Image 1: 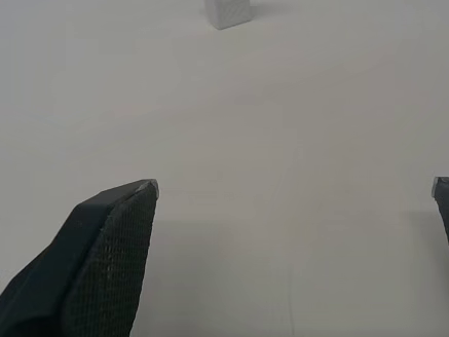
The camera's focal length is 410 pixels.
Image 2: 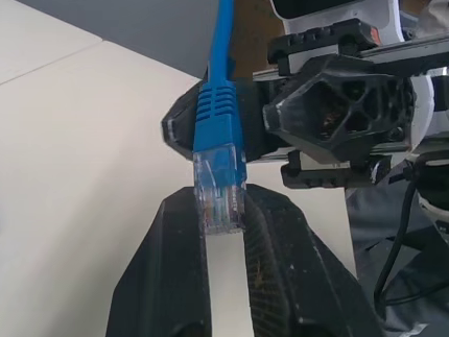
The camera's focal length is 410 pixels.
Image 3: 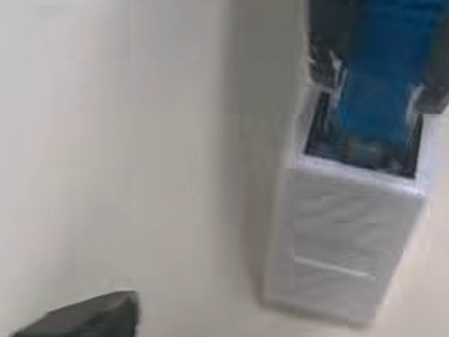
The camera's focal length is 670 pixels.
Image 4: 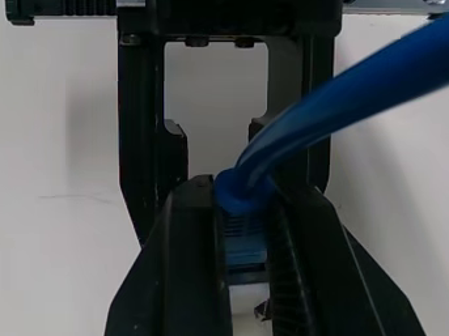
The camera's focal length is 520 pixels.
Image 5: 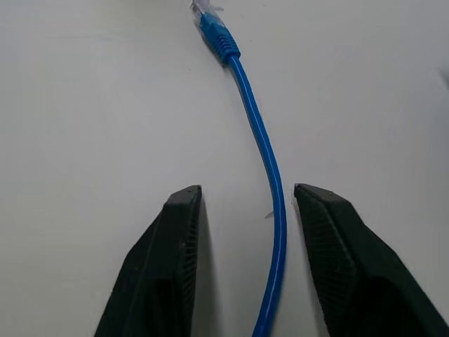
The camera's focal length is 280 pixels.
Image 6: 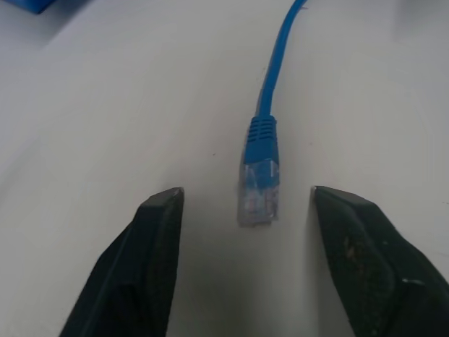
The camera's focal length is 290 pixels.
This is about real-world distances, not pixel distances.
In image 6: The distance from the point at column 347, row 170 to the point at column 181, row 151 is 6.2 centimeters.
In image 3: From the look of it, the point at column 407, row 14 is 7.5 centimeters from the camera.
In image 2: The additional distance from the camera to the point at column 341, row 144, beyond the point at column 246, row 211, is 2.9 centimeters.
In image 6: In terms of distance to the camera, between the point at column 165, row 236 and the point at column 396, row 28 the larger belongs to the point at column 396, row 28.
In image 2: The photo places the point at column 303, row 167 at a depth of 18.6 centimeters.
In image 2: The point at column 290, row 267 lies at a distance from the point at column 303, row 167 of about 12.3 centimeters.
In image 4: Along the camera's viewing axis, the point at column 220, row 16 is 10.4 centimeters out.
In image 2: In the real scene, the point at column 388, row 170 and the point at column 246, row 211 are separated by 13.3 centimeters, point to point.
